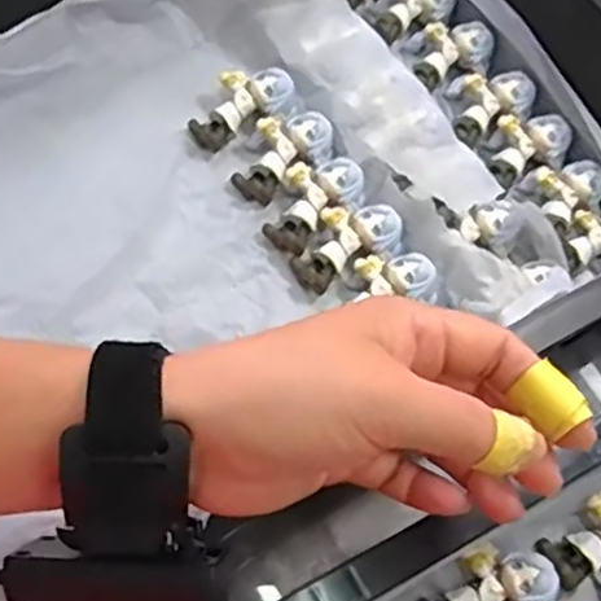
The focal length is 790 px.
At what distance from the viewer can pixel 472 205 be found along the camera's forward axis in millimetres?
435

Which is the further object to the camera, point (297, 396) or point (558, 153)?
point (558, 153)

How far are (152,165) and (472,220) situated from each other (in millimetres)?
176

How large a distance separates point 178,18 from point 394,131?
139 millimetres

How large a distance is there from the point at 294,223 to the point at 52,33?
0.505 ft

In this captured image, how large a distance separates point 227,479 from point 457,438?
0.217ft

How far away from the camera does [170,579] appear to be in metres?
0.24

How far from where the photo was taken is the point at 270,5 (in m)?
0.47

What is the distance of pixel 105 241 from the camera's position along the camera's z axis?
0.40 meters

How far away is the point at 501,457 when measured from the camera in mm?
232

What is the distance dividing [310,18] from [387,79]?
0.197ft

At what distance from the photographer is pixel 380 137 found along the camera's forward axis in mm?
449

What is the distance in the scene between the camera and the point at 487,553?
36.9cm

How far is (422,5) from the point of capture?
49.4 cm

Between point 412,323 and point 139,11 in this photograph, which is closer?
point 412,323

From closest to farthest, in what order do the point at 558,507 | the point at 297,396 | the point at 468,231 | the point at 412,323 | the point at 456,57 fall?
1. the point at 297,396
2. the point at 412,323
3. the point at 558,507
4. the point at 468,231
5. the point at 456,57

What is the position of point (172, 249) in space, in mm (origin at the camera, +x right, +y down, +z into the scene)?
(-68, -26, 418)

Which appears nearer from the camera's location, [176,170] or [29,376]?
[29,376]

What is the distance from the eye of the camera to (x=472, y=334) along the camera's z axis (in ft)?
0.82

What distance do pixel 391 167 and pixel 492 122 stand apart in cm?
7.5

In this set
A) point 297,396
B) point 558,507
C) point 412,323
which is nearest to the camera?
point 297,396

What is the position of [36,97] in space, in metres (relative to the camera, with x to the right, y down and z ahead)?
(-0.139, -0.106, 0.419)

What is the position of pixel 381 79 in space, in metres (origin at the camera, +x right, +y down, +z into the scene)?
(0.045, -0.124, 0.461)
